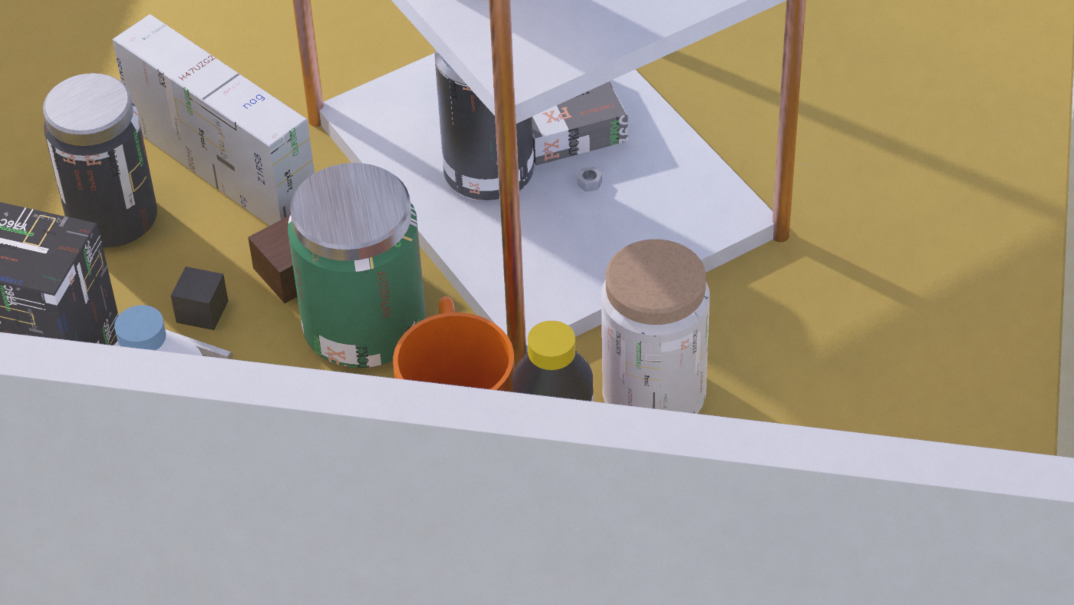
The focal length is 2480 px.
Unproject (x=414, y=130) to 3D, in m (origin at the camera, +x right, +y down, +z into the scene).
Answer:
(-0.091, -0.127, 1.840)

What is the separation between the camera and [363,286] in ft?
5.383

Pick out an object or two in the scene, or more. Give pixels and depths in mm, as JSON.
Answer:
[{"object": "nut", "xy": [589, 174], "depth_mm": 1800}]

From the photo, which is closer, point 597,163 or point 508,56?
point 508,56

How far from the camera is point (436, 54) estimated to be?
5.640 ft

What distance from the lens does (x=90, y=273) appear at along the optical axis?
1.586m

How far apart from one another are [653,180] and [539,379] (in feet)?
0.942

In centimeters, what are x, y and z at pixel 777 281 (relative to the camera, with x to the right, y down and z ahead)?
(17.0, -1.5, 175.2)

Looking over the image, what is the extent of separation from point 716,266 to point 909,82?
0.242m

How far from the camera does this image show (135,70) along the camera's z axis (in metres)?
1.808

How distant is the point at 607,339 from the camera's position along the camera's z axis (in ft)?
5.312

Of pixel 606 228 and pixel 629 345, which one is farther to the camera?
pixel 606 228

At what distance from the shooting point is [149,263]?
178.0cm

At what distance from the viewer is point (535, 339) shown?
155.4 cm

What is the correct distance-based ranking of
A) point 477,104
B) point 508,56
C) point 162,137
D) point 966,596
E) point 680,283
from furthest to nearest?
point 162,137 > point 477,104 > point 680,283 > point 508,56 > point 966,596

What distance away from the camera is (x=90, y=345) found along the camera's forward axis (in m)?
0.940

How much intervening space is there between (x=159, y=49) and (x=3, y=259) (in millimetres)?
288

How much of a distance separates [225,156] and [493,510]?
88.7 centimetres
